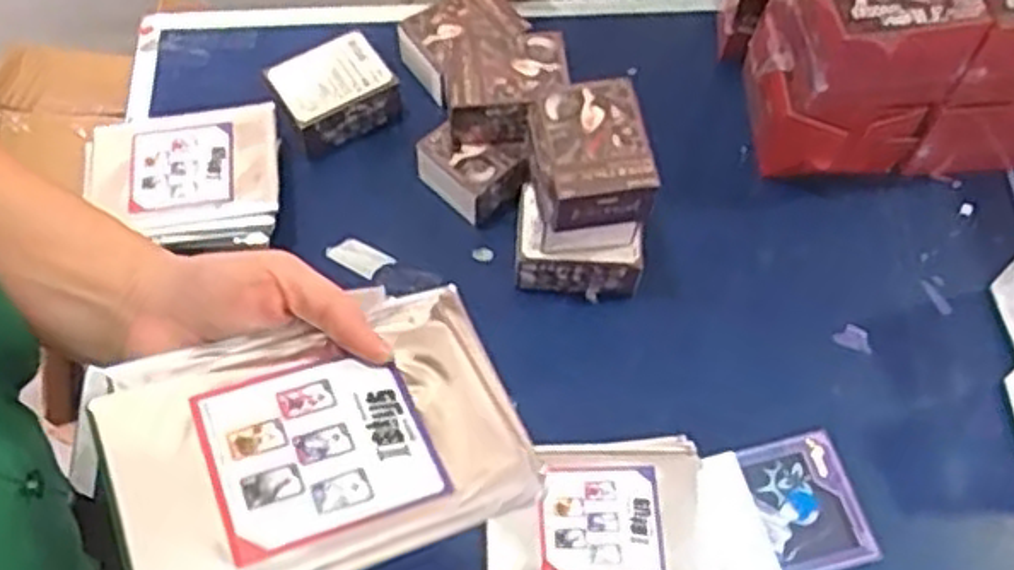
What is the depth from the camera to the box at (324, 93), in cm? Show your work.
Edges: (286, 117), (389, 68)
Physical span across the view ≈ 9.8 cm
Span in pixels = sqrt((389 - 286)^2 + (117 - 68)^2) = 114 px
Focal length ≈ 950 px
Depth = focal length * physical span / span in pixels = 950 * 9.8 / 114 = 81.7 cm
